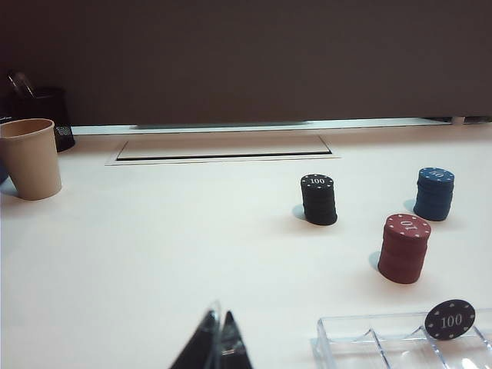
With respect to the fingers, the black chip @ (451, 318) is located on the right.
The forward offset of the black chip @ (451, 318) from the gripper's fingertips along the gripper's pointing direction is 11.9 centimeters.
